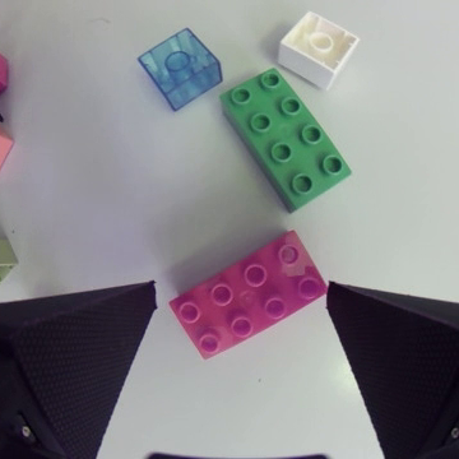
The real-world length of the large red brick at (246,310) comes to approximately 63 mm.
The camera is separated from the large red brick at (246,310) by 118 mm.
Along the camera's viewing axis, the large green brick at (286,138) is 124 mm out.
